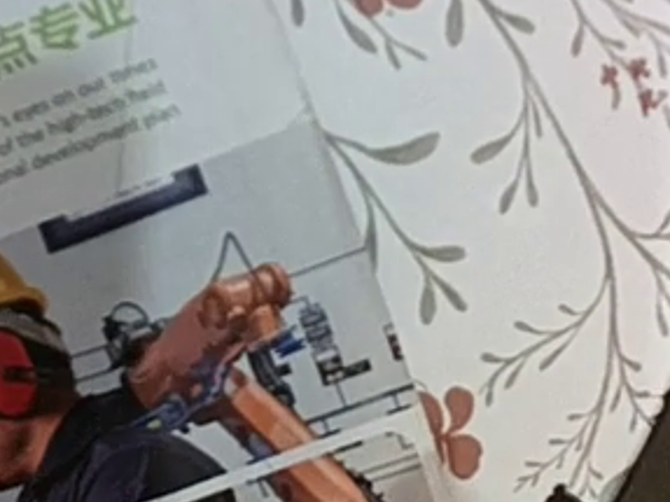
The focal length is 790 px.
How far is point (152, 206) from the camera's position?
11.6 cm

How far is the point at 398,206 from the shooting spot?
0.403ft

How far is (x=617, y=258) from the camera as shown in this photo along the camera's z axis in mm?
132

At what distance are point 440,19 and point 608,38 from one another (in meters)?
0.031

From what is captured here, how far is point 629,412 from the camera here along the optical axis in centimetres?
13.7

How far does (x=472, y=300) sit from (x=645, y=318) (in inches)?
1.34

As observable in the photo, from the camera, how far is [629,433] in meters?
0.137

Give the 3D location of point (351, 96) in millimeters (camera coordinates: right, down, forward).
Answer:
(3, -23, 119)

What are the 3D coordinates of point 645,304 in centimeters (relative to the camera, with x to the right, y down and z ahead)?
(5.5, 1.0, 13.4)

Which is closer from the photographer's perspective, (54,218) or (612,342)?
(54,218)

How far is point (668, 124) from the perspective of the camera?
0.429 ft

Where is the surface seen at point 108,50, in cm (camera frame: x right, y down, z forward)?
(-3.3, -3.0, 11.1)

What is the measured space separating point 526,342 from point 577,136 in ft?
0.114

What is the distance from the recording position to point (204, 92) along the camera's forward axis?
0.115 metres

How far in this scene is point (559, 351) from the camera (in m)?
0.132

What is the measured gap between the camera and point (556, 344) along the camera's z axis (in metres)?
0.132

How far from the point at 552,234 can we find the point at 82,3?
3.27 inches

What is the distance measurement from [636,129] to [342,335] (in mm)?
61

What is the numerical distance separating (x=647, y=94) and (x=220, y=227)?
0.076 m
